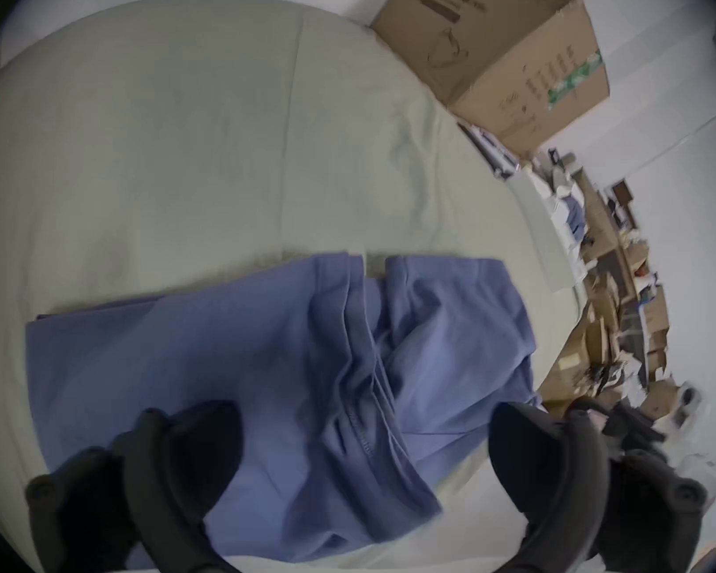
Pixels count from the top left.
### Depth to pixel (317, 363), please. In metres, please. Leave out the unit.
0.137

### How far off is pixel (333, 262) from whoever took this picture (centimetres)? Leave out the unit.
14.8

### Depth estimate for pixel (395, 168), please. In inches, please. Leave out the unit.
10.4

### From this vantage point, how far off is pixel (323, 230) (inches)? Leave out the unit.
7.4

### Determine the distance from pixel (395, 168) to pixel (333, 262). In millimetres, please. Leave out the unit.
175

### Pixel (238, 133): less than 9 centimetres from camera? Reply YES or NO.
NO

